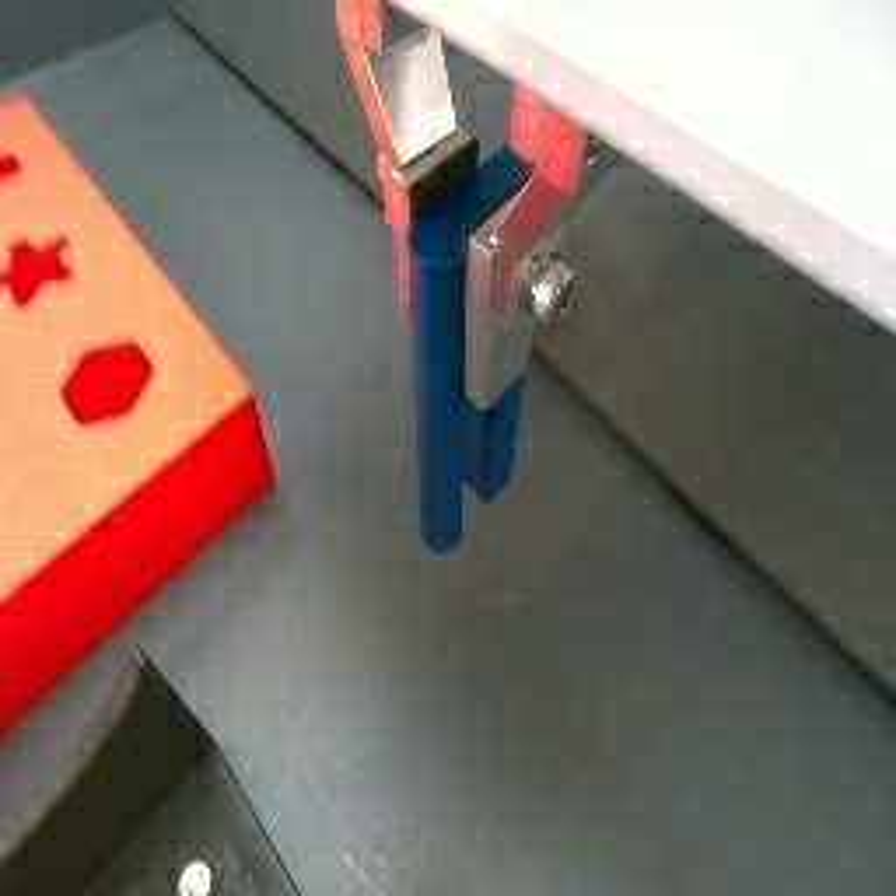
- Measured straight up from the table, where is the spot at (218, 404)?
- 5.0 centimetres
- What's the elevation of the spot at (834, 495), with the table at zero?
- 3.6 centimetres
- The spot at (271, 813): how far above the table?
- 0.0 centimetres
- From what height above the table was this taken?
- 22.3 centimetres
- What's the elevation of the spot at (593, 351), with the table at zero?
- 2.0 centimetres
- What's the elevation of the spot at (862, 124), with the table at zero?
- 19.4 centimetres
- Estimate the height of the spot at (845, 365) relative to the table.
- 6.3 centimetres
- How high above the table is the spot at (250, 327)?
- 0.0 centimetres
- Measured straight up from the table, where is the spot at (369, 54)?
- 16.5 centimetres
